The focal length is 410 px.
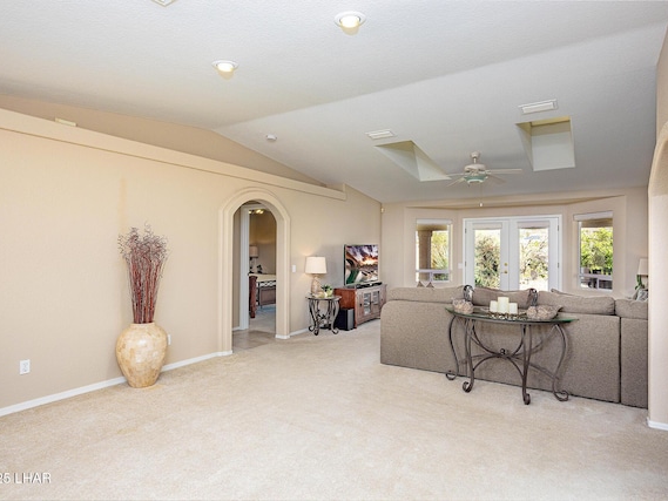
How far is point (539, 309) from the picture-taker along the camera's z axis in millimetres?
3781

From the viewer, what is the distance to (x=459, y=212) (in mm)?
8996

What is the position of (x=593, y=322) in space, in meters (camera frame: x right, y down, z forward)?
(2.43, 0.67, 3.77)

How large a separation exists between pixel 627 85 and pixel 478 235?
536 cm

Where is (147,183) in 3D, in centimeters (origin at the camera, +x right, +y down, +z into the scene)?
(-207, -74, 458)

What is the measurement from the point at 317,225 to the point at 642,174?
16.4 ft

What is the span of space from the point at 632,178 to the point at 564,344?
3.78m

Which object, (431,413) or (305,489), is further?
(431,413)

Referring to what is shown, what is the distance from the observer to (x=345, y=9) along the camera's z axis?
103 inches

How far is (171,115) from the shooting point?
4784mm

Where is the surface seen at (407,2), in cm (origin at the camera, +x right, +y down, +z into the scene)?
(47, -156, 257)

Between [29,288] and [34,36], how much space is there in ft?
6.85

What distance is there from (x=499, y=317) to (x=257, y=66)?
3114mm

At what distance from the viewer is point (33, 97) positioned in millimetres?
3883

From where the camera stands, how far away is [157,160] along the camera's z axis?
4.69 metres

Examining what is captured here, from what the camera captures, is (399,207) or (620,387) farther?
(399,207)

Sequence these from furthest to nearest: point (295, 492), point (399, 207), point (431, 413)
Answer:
point (399, 207) > point (431, 413) > point (295, 492)

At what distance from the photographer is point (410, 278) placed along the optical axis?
8997mm

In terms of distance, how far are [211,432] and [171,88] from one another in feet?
10.0

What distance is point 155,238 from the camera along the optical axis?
4.50 meters

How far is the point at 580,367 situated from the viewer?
149 inches

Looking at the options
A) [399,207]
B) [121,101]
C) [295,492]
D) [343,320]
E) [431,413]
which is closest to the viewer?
[295,492]

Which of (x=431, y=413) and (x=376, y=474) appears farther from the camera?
(x=431, y=413)
